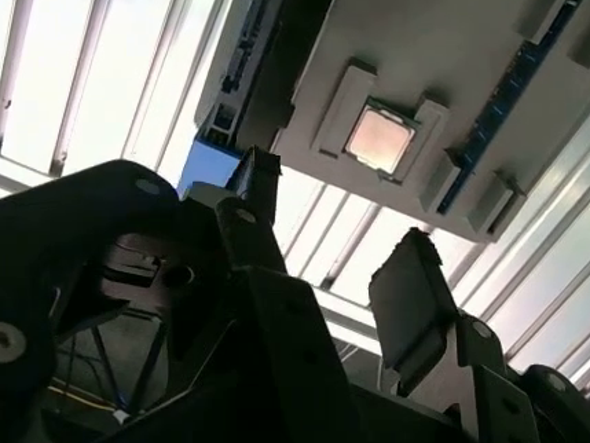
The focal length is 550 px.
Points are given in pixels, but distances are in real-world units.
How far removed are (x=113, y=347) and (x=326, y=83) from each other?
1.379m

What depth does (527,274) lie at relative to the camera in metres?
0.387

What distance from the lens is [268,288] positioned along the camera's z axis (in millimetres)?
90

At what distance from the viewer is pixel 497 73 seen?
31.1 cm

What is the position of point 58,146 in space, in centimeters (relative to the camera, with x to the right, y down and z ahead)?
(-15.3, -4.8, 35.7)

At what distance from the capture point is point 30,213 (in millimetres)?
86

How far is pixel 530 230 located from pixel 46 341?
1.175 ft

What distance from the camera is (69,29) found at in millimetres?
320

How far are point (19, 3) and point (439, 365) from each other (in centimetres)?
31.4

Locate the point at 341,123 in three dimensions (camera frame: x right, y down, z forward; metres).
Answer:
(0.027, -0.057, 0.322)

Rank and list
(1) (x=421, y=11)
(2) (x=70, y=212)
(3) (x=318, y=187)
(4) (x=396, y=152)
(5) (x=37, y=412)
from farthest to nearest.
(3) (x=318, y=187) → (4) (x=396, y=152) → (1) (x=421, y=11) → (2) (x=70, y=212) → (5) (x=37, y=412)

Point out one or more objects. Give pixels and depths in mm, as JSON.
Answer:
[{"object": "disk", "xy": [270, 48], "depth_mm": 168}]

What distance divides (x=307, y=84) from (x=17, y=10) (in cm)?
17.1

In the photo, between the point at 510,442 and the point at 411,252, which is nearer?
the point at 510,442

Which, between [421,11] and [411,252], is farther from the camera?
[421,11]

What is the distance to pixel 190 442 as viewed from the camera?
6.7 centimetres

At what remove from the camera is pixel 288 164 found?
0.344 m

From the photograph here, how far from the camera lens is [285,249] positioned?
38.5cm
